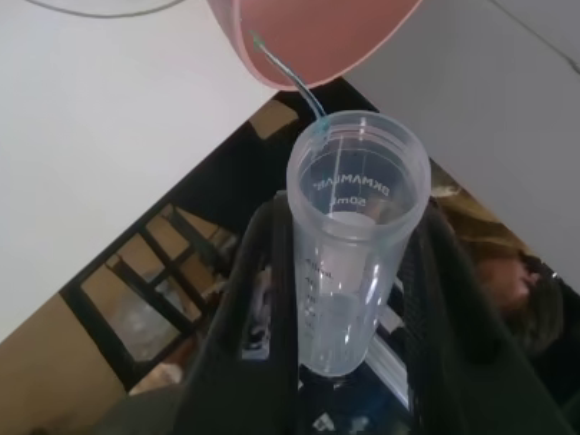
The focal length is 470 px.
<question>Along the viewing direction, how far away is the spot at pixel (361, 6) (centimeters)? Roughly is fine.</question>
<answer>26 cm</answer>
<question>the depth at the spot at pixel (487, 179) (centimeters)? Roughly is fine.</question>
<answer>59 cm</answer>
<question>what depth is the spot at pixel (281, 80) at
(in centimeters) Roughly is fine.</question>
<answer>23 cm</answer>
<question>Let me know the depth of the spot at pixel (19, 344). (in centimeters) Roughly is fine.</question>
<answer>105 cm</answer>
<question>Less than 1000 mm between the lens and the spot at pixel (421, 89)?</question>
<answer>yes</answer>
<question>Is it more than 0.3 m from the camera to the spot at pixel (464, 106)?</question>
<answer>yes</answer>
